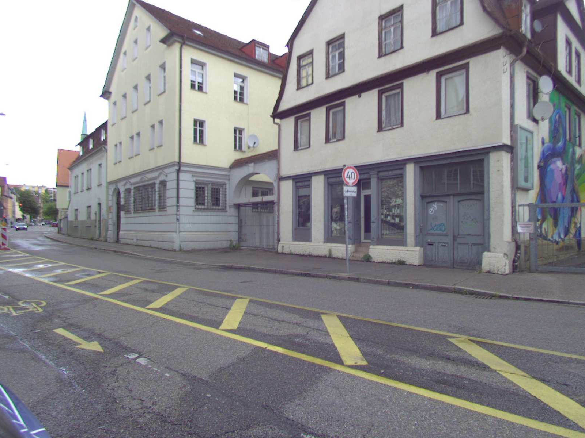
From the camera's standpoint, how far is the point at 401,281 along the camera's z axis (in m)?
9.48

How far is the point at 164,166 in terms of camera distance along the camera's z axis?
19834mm

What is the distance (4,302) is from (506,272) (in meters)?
11.9

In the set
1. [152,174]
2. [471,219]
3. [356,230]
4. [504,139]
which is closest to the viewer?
[504,139]

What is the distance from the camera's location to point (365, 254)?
1400 cm

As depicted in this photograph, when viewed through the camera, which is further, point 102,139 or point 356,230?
point 102,139

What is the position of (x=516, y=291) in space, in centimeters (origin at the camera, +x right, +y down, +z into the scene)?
(509, 160, 824)

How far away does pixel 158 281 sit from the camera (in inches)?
379

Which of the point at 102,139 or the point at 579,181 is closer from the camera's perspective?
the point at 579,181

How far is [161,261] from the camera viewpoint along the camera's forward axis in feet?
51.5

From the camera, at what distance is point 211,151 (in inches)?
798

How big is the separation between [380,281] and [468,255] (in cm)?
355

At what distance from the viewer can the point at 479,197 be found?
437 inches

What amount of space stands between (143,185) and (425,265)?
17.1 m

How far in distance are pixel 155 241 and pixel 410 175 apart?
47.7ft

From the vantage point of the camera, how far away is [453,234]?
38.3ft

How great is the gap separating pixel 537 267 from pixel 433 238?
9.90 feet

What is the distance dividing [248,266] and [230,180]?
9103mm

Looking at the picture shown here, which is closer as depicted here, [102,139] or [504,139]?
[504,139]

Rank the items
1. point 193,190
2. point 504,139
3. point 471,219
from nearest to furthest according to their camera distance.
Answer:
point 504,139 < point 471,219 < point 193,190

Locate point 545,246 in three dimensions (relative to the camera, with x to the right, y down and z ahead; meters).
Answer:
(8.59, 0.93, 12.28)

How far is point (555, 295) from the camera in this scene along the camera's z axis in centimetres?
778

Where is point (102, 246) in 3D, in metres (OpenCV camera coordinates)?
(-12.63, 1.77, 24.43)
